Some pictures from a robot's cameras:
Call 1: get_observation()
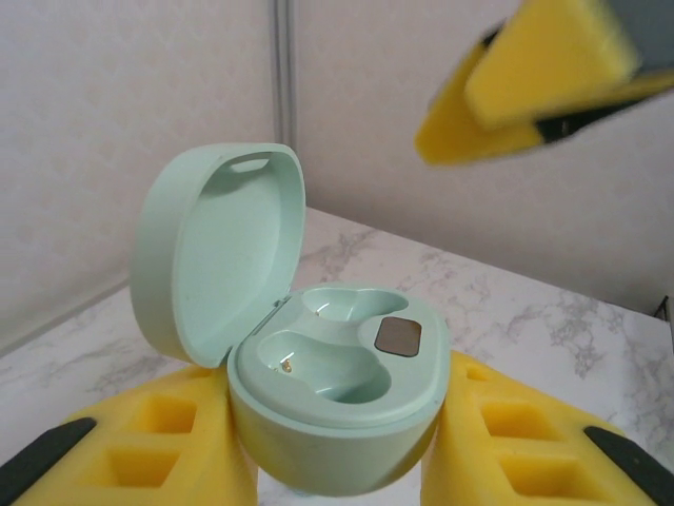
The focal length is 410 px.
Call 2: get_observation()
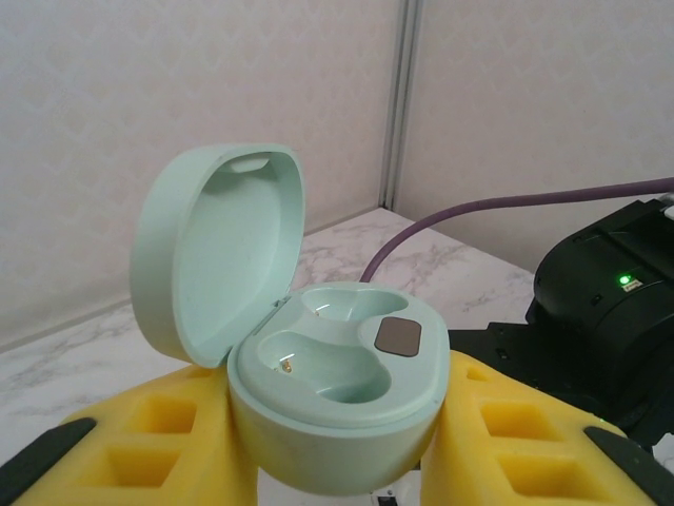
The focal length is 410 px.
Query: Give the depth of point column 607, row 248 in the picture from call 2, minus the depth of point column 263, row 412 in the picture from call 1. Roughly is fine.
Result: 0.13 m
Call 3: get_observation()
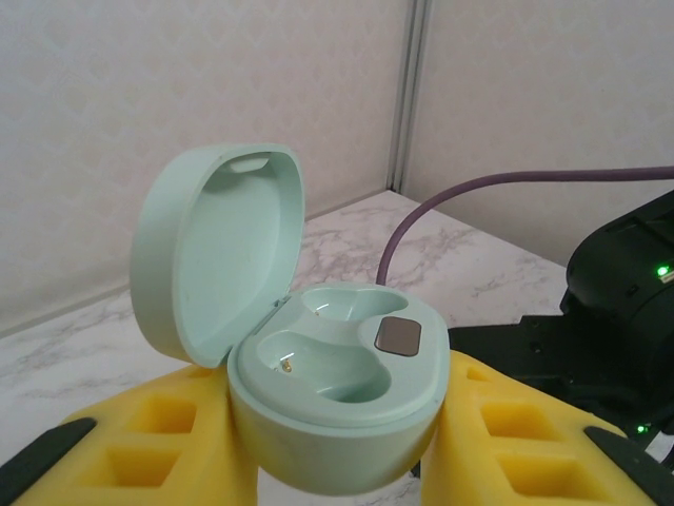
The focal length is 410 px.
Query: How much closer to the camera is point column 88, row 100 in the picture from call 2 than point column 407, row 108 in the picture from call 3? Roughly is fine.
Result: 0.40 m
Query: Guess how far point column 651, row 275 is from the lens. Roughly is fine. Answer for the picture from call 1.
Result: About 0.63 m
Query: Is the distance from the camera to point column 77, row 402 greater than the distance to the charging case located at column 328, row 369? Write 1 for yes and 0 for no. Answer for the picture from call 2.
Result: 1
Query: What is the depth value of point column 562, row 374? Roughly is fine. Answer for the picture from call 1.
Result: About 0.50 m
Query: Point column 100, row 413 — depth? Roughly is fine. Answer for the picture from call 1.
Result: About 0.06 m
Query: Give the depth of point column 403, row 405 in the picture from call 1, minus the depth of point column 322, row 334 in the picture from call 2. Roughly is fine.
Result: -0.02 m
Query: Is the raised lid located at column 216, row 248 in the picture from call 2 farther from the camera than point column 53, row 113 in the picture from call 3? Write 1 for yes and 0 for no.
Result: 0
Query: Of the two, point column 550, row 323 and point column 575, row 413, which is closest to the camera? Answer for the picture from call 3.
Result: Point column 575, row 413
